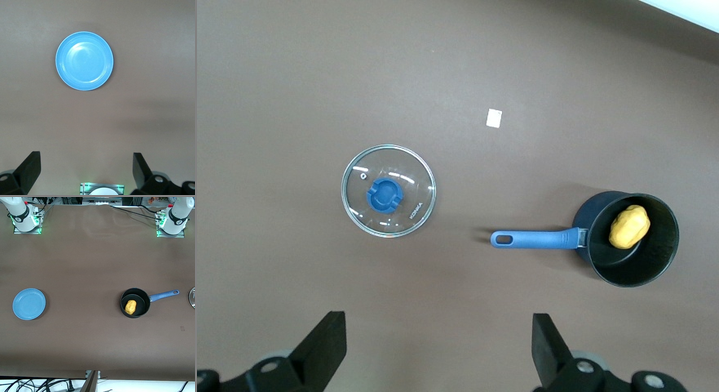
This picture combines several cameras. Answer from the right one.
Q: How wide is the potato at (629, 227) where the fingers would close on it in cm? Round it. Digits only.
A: 6
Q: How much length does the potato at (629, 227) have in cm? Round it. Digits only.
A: 9
